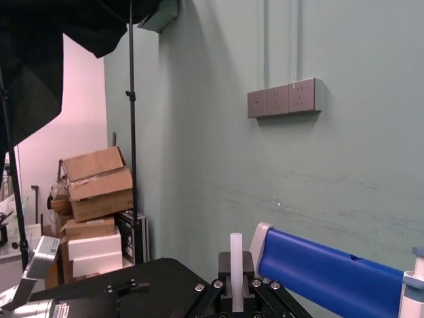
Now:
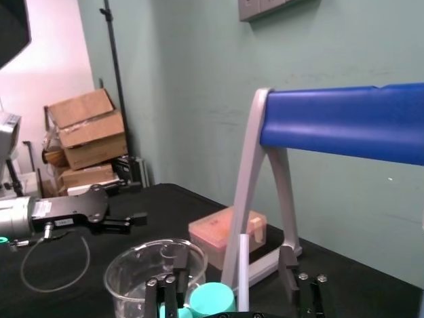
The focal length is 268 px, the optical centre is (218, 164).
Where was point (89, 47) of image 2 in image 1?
[108, 103]
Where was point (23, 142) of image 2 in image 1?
[31, 187]
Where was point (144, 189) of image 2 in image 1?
[147, 264]
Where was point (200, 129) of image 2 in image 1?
[204, 200]
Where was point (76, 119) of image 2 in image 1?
[87, 174]
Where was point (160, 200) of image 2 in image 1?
[162, 280]
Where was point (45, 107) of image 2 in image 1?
[60, 161]
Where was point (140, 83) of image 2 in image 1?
[152, 146]
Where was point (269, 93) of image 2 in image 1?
[269, 230]
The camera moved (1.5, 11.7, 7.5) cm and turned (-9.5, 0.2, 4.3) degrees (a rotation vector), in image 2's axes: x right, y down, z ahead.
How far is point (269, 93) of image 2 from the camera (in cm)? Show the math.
In image 1: (269, 230)
Lens distortion: small
Corrected for the turn = (269, 230) rotated by (9.5, -0.2, -4.3) degrees = (270, 180)
Parallax in y = 180 - 93 = 87 px
Pixels from centre = 180 - 164 = 16 px
Depth = (focal length · move down - pixels from centre · move ahead) / parallax = (268 · 11.7 - 16 · 7.5) / 87 = (3135.6 - 120) / 87 = 3015.6 / 87 = 34.7 cm
